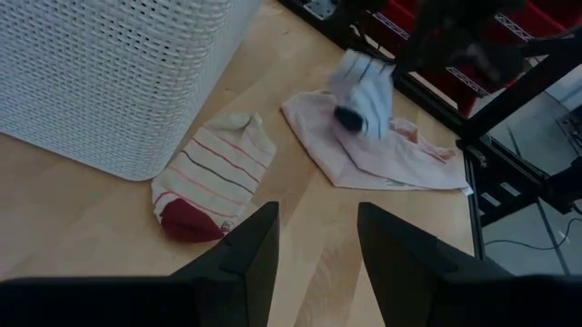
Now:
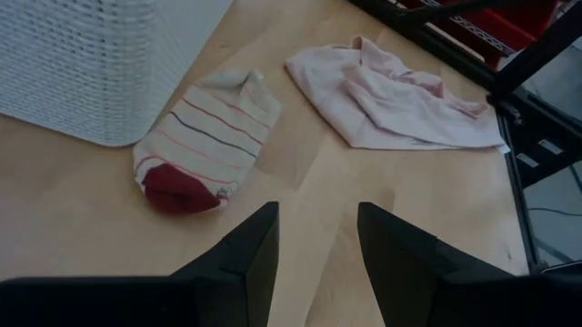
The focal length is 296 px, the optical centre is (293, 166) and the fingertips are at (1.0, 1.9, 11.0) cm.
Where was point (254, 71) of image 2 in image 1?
[254, 115]
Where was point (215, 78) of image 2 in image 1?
[221, 122]
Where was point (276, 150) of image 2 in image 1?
[270, 187]
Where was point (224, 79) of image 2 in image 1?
[229, 123]
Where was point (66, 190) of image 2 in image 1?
[95, 219]
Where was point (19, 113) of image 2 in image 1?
[61, 150]
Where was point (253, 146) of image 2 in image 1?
[251, 184]
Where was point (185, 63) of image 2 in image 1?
[197, 108]
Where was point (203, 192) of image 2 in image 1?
[209, 224]
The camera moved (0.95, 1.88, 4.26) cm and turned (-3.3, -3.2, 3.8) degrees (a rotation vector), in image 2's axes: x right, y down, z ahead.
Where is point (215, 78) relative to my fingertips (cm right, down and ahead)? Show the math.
Same point in image 1: (221, 122)
Lens distortion: small
Without the rotation = (221, 122) rotated by (3.3, 3.2, -3.8) degrees = (234, 109)
Disparity in y = 109 - 78 = 31 px
Pixels from centre = 109 - 166 = -57 px
Depth = (focal length * move down - pixels from centre * move ahead) / disparity = (296 * 1.88 - (-57) * 4.26) / 31 = (556.48 - (-242.82)) / 31 = 799.3 / 31 = 25.8 cm
Right of the camera = (x - centre x) * depth / focal length = (215 - 293) * 25.8 / 296 = -6.8 cm
Down from the camera = (y - centre y) * depth / focal length = (78 - 166) * 25.8 / 296 = -7.7 cm
Offset = (right, down, depth) - fingertips = (-6.8, -7.7, 25.8) - (1.0, 1.9, 11.0) = (-7.8, -9.6, 14.8) cm
Between the fingers? no
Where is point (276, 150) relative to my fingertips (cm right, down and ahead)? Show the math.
Same point in image 1: (270, 187)
Lens distortion: small
Without the rotation = (270, 187) rotated by (3.3, 3.2, -3.8) degrees = (287, 171)
Disparity in y = 171 - 150 = 21 px
Pixels from centre = 171 - 166 = 5 px
Depth = (focal length * move down - pixels from centre * move ahead) / disparity = (296 * 1.88 - 5 * 4.26) / 21 = (556.48 - 21.3) / 21 = 535.18 / 21 = 25.5 cm
Right of the camera = (x - centre x) * depth / focal length = (276 - 293) * 25.5 / 296 = -1.5 cm
Down from the camera = (y - centre y) * depth / focal length = (150 - 166) * 25.5 / 296 = -1.4 cm
Offset = (right, down, depth) - fingertips = (-1.5, -1.4, 25.5) - (1.0, 1.9, 11.0) = (-2.5, -3.3, 14.5) cm
Between the fingers? no
